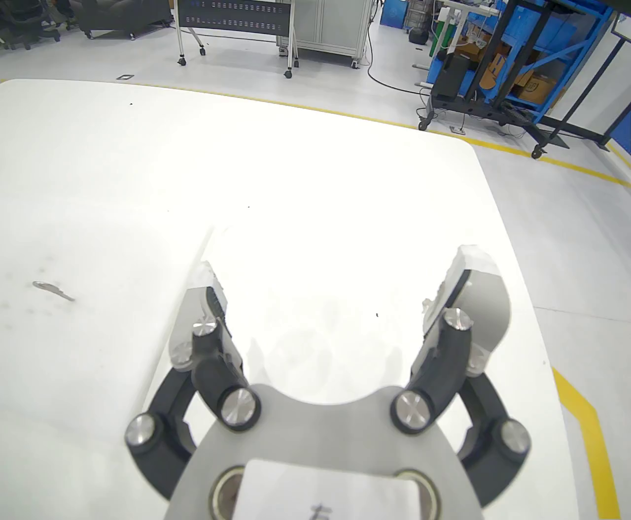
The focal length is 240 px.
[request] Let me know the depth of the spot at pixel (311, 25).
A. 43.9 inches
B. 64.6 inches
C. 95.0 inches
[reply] C. 95.0 inches
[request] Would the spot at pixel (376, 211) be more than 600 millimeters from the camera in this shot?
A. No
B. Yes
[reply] A. No
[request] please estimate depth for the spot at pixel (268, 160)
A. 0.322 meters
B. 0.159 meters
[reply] A. 0.322 meters
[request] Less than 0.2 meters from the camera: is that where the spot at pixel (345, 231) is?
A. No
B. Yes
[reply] A. No
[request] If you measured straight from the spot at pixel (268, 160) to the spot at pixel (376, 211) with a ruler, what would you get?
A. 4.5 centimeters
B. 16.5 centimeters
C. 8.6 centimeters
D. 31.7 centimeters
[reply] B. 16.5 centimeters
